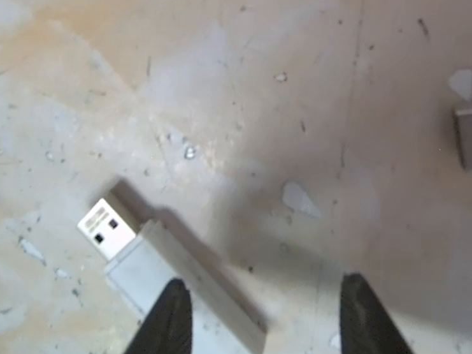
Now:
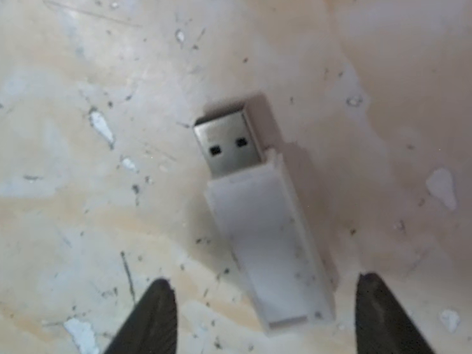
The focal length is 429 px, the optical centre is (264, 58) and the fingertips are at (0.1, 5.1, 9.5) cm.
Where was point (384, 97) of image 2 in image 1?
[209, 141]
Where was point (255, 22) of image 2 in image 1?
[92, 123]
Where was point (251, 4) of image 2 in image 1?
[83, 111]
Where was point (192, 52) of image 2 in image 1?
[63, 165]
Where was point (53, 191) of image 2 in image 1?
[23, 316]
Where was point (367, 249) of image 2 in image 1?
[270, 281]
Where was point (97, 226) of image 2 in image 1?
[63, 335]
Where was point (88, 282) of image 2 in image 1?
out of view
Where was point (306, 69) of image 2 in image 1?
[143, 143]
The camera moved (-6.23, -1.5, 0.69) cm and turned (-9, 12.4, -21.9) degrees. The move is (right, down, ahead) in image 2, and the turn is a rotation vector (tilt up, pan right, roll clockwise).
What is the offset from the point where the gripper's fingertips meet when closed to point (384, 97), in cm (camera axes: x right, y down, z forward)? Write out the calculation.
Match in image 1: (209, 141)
Lens distortion: small
With the camera's turn undone = (209, 141) rotated by (9, -12.4, 21.9) degrees = (98, 31)
Shift in x = 98 - 384 = -286 px
Pixels from centre = 98 - 264 = -166 px
Depth = (focal length * move right - pixels from centre * move ahead) / shift = (429 * (-6.23) - (-166) * 0.69) / (-286) = (-2672.67 - (-114.54)) / (-286) = -2558.13 / (-286) = 8.9 cm
Right of the camera = (x - centre x) * depth / focal length = (384 - 264) * 8.9 / 429 = 2.5 cm
Down from the camera = (y - centre y) * depth / focal length = (97 - 58) * 8.9 / 429 = 0.8 cm
From the fingertips = (right, down, depth) - fingertips = (2.5, 0.8, 8.9) - (0.1, 5.1, 9.5) = (2.4, -4.3, -0.6) cm
Would closing now pinch that exact spot? no
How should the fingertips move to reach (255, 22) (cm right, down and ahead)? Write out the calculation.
Match in image 1: (92, 123)
Lens distortion: small
With the camera's turn undone = (92, 123) rotated by (9, -12.4, 21.9) degrees = (-27, -36)
Shift in x = -27 - 255 = -282 px
Pixels from centre = -27 - 264 = -291 px
Depth = (focal length * move right - pixels from centre * move ahead) / shift = (429 * (-6.23) - (-291) * 0.69) / (-282) = (-2672.67 - (-200.79)) / (-282) = -2471.88 / (-282) = 8.8 cm
Right of the camera = (x - centre x) * depth / focal length = (255 - 264) * 8.8 / 429 = -0.2 cm
Down from the camera = (y - centre y) * depth / focal length = (22 - 58) * 8.8 / 429 = -0.7 cm
From the fingertips = (right, down, depth) - fingertips = (-0.2, -0.7, 8.8) - (0.1, 5.1, 9.5) = (-0.3, -5.8, -0.7) cm
Would closing now pinch that exact spot? no
